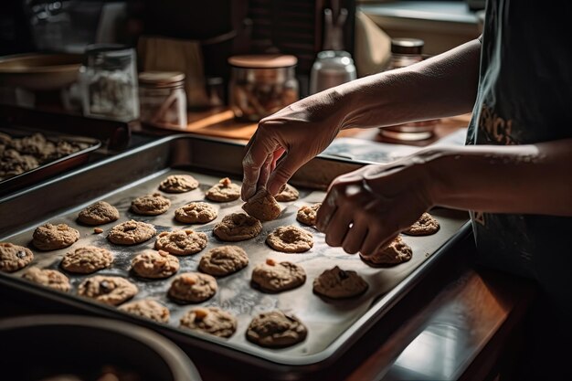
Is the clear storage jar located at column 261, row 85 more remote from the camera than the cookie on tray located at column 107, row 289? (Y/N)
Y.
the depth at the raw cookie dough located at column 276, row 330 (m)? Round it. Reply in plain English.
From where the picture was taken, the raw cookie dough located at column 276, row 330 is about 1.16 m away.
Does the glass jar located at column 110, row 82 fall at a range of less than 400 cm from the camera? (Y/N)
Y.
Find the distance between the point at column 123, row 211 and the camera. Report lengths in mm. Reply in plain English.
Along the camera's viewing axis, the point at column 123, row 211 is 1477 mm out.
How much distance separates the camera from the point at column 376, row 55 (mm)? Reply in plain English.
The camera is separated from the point at column 376, row 55 by 1958 mm.
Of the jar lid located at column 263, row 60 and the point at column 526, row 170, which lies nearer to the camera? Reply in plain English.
When the jar lid located at column 263, row 60 and the point at column 526, row 170 are compared by distance to the camera, the closer is the point at column 526, row 170.
